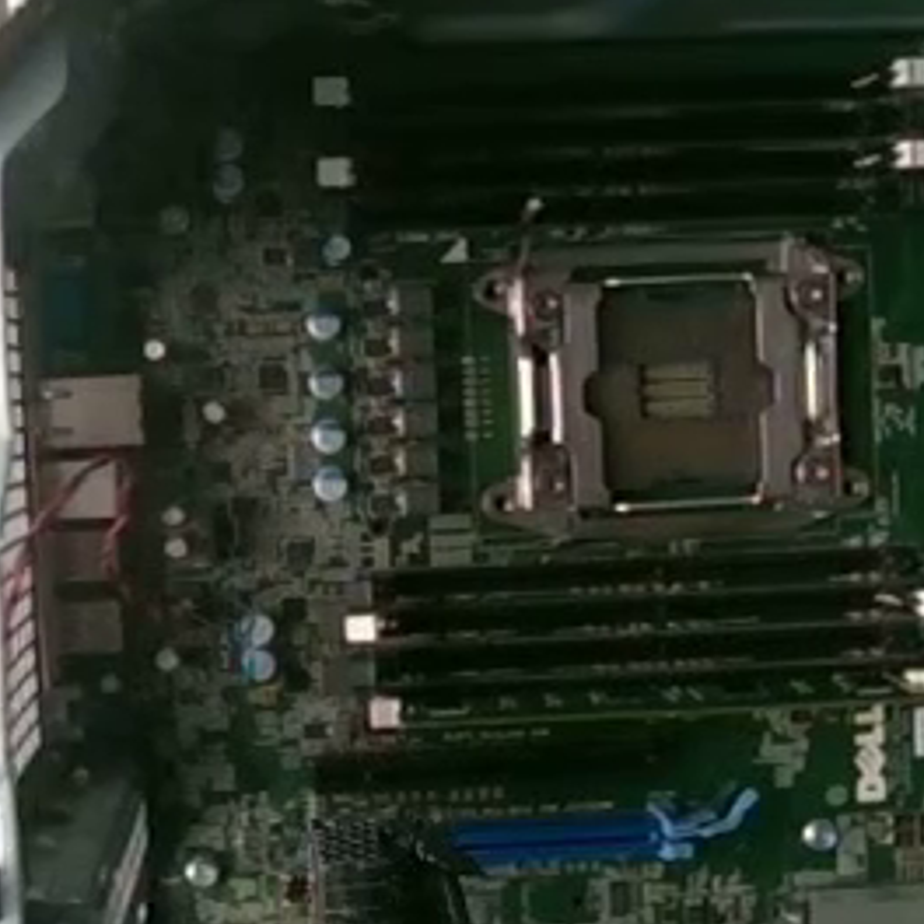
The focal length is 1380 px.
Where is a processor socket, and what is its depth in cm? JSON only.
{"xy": [680, 365], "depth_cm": 36.0}
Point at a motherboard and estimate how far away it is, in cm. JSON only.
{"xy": [649, 505], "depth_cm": 35.9}
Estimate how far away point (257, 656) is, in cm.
35.3
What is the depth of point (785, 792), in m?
0.37
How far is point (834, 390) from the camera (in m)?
0.36
